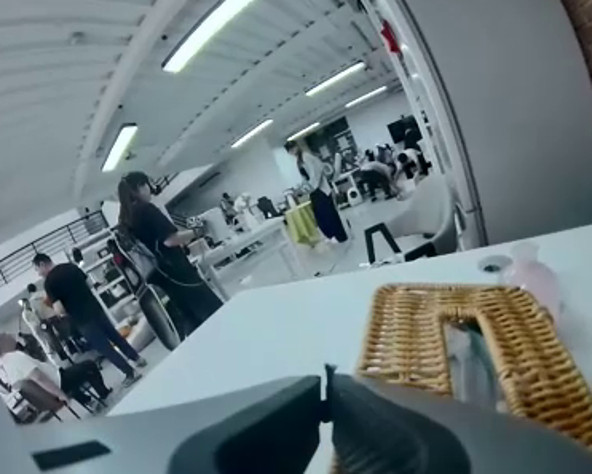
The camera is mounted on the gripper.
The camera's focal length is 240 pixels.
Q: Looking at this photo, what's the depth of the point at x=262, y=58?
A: Looks like 10.5 ft.
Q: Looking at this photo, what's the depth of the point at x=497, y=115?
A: Looks like 1.8 ft.
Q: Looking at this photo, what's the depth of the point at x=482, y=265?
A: Looks like 1.1 ft.
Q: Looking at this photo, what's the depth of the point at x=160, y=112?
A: Looks like 10.9 ft.
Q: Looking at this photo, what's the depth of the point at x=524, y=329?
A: Looks like 0.4 ft.
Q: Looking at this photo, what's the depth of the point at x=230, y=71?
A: Looks like 10.5 ft.
